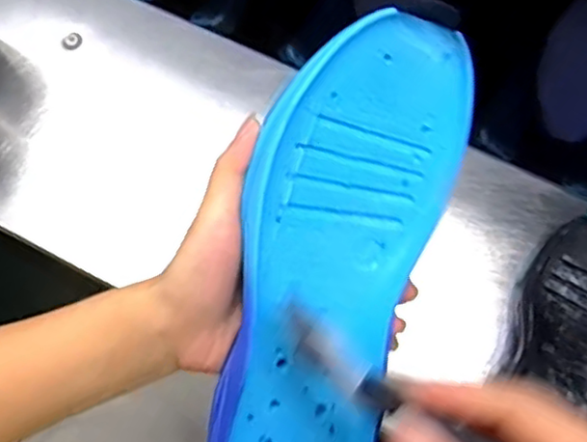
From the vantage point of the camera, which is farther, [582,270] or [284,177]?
[582,270]

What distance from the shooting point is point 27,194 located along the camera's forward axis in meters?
0.56

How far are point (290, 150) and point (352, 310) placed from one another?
8.2 centimetres

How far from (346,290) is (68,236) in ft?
1.07

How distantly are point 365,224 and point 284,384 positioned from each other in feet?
0.29

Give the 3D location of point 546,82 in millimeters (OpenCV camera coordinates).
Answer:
(222, -122, 607)

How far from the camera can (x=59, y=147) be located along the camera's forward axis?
573mm

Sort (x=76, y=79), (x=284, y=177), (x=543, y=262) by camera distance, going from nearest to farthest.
1. (x=284, y=177)
2. (x=543, y=262)
3. (x=76, y=79)

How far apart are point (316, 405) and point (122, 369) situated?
0.322 feet

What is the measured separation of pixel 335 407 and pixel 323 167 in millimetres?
119

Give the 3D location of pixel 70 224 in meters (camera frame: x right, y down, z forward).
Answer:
(-0.194, 0.003, 0.569)

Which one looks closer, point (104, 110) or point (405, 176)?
point (405, 176)

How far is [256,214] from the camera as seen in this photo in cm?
31.4

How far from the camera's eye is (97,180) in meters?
0.58

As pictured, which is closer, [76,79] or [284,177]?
[284,177]

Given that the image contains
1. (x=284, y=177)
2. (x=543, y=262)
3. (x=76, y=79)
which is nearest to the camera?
(x=284, y=177)

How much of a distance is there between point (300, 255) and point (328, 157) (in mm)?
49

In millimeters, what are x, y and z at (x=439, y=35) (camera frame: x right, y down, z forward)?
(66, -84, 310)

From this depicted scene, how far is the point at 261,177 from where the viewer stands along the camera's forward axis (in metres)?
0.31

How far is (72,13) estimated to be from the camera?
58.1 centimetres

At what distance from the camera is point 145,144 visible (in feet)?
1.92

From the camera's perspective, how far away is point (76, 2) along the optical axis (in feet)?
1.91

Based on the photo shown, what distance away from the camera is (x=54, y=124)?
0.57 metres
